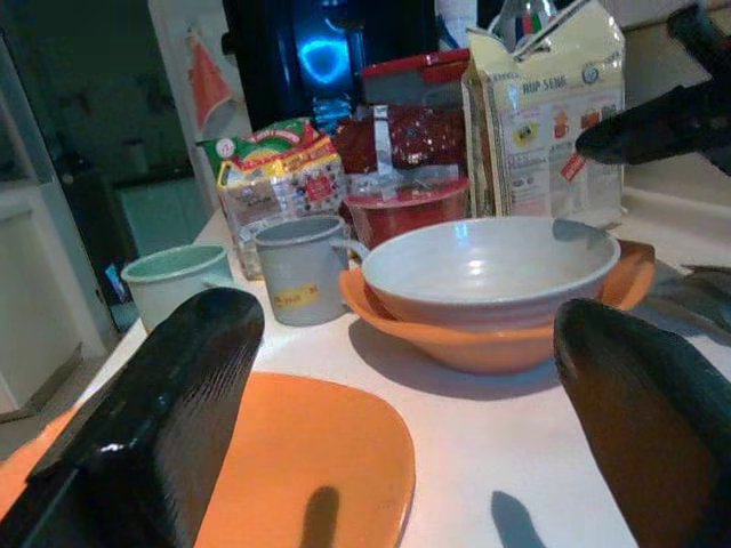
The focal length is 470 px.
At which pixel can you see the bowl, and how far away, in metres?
(491, 268), 0.360 metres

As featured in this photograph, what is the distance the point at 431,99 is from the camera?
57.2cm

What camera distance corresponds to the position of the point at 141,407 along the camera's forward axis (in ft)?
0.198

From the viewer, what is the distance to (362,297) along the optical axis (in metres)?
0.315

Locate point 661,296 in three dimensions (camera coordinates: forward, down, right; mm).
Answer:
(341, 18, 217)

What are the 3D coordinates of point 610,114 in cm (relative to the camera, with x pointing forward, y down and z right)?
(45.7, -15.6, 23.9)

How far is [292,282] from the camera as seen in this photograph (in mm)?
393

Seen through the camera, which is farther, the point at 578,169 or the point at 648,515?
the point at 578,169

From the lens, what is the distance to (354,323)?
393 millimetres

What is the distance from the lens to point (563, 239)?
343 mm

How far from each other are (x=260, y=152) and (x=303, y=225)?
0.597ft

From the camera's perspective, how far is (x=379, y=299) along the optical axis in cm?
29.1

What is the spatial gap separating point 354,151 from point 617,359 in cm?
49.0

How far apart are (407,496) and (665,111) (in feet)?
0.740

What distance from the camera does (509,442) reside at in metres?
0.237

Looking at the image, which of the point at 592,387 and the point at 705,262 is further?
the point at 705,262

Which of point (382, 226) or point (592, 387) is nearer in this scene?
point (592, 387)

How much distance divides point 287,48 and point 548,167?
14.97 inches
